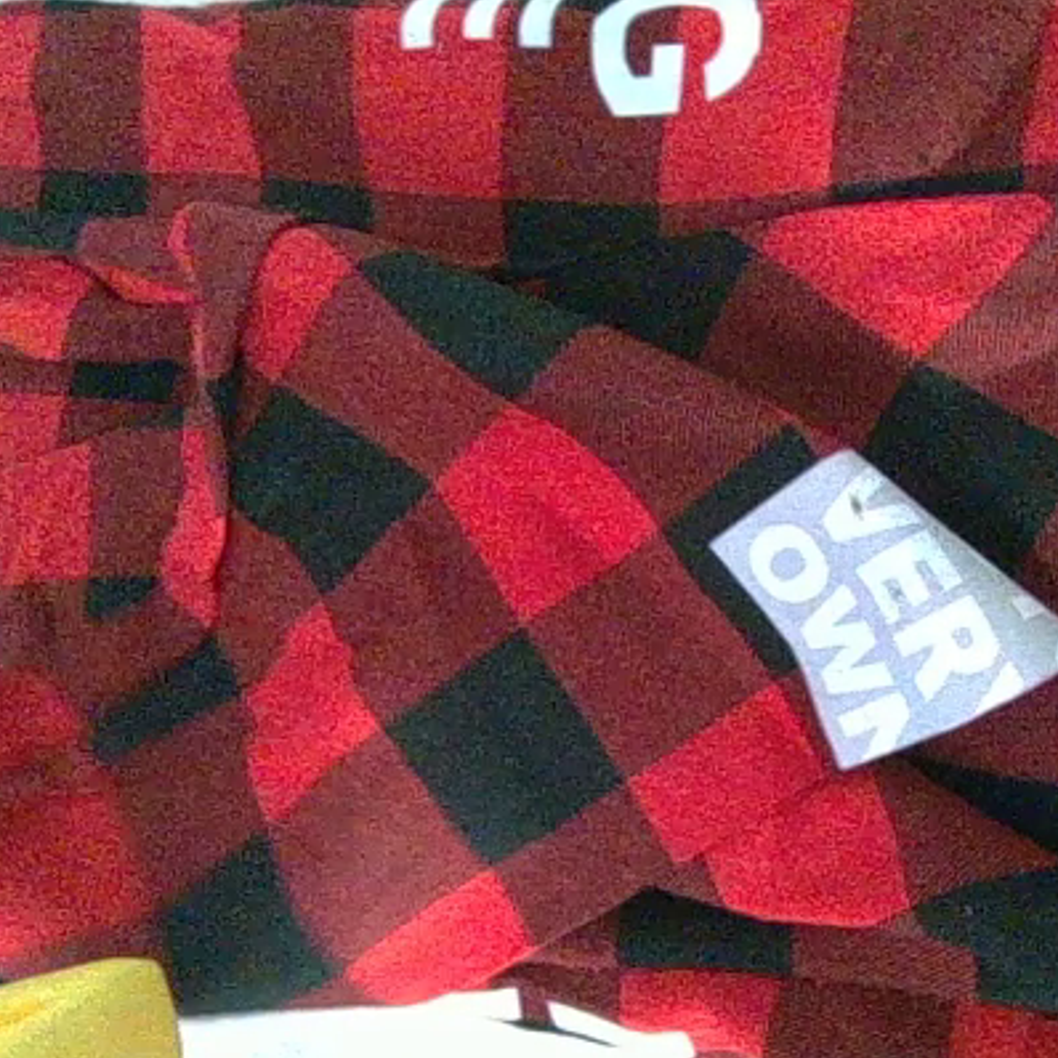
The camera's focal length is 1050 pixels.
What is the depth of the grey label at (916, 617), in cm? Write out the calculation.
Real size ≈ 5.6 cm
Edge pixels: (825, 461), (976, 718)
Size in pixels = sqrt((976 - 825)^2 + (718 - 461)^2) = 298 px
Depth = focal length * real size / size in pixels = 1050 * 5.6 / 298 = 19.7 cm
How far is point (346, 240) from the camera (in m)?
0.229
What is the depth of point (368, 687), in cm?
24.0
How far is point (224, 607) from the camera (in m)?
0.265
